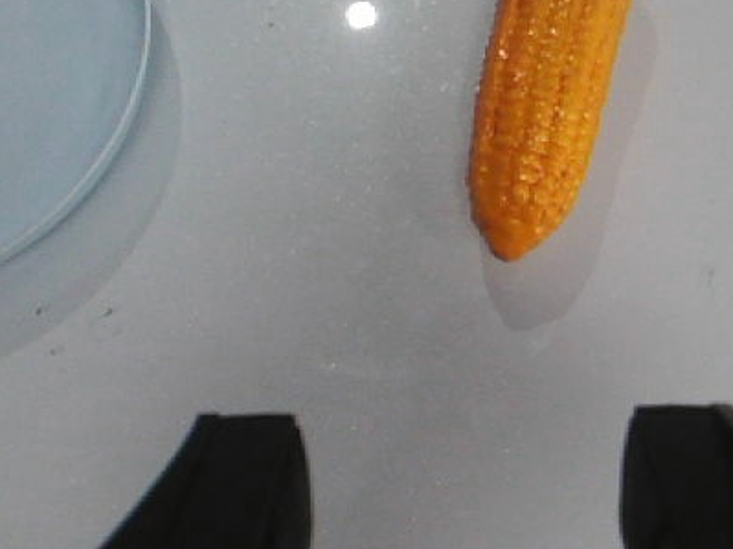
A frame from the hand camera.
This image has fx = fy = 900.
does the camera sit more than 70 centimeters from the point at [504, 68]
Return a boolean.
False
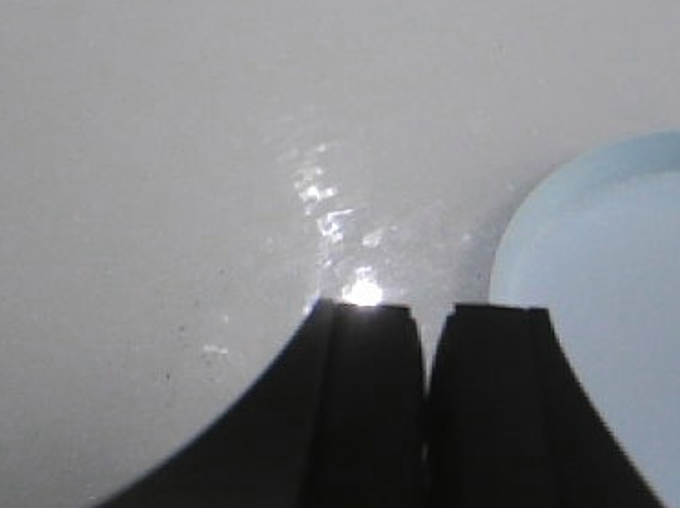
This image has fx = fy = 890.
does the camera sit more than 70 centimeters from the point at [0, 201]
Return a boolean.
False
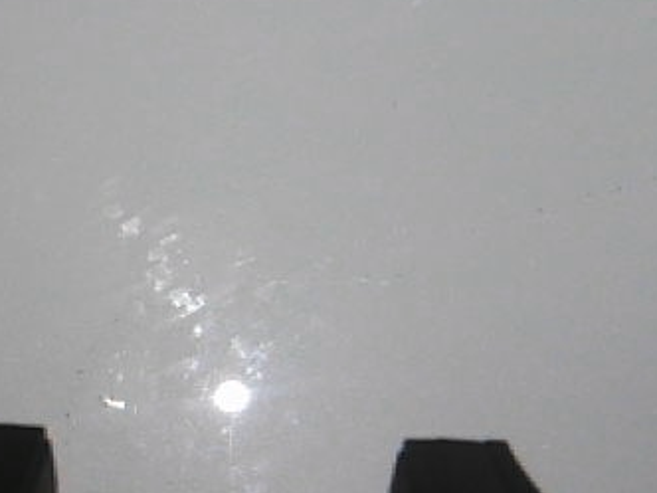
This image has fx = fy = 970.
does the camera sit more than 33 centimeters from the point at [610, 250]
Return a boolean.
True
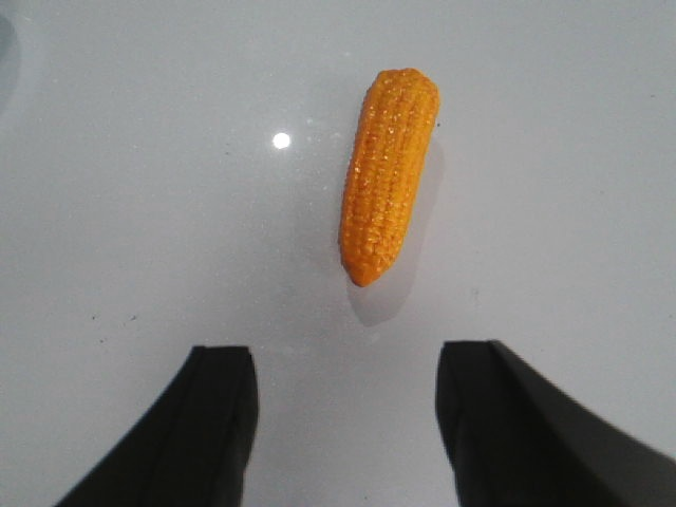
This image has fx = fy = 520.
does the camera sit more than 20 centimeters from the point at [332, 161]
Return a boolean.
True
